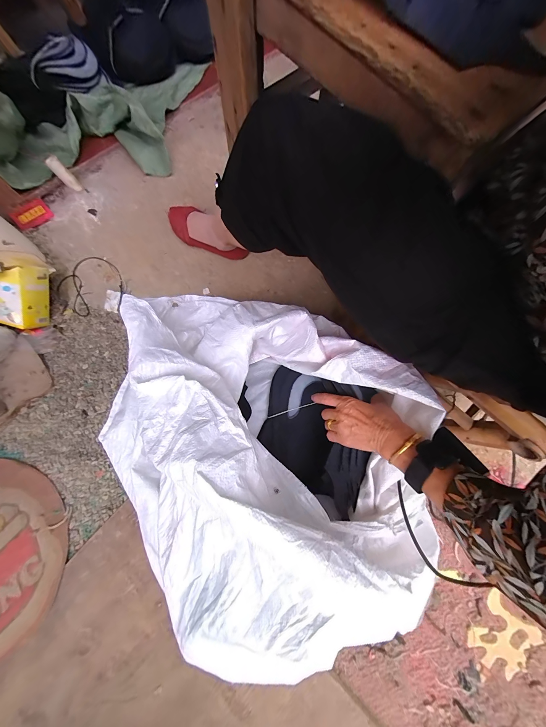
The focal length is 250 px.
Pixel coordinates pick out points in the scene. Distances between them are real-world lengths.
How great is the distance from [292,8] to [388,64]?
0.404 feet

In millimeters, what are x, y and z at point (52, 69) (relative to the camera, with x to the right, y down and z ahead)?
(-535, -713, 611)

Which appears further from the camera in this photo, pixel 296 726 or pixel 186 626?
pixel 296 726

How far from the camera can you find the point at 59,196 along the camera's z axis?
664 millimetres

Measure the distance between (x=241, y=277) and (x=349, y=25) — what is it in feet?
1.53

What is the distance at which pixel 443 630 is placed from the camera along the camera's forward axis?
0.47 m

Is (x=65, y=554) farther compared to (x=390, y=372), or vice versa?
(x=65, y=554)

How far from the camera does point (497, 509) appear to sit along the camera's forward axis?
23.1 centimetres

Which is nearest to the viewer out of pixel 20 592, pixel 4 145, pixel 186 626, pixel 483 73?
pixel 483 73

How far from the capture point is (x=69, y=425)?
1.909 feet

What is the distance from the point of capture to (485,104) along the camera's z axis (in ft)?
0.69

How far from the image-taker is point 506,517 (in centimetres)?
22.2

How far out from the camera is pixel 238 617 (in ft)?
1.02

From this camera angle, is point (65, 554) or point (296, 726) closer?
point (296, 726)

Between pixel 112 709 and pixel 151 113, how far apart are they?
4.375 feet

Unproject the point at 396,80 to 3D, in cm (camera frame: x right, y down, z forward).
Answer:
(11.1, -25.6, 22.8)

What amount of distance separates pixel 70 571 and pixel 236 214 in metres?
0.71

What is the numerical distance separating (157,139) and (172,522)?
887mm

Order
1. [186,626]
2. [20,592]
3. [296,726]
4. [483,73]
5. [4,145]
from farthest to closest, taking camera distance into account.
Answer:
[4,145], [20,592], [296,726], [186,626], [483,73]

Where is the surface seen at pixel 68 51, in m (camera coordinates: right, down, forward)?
(-0.512, -0.781, 0.630)

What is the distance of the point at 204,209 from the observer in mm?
689

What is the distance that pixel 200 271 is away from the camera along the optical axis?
0.67 metres

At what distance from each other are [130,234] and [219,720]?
40.02 inches
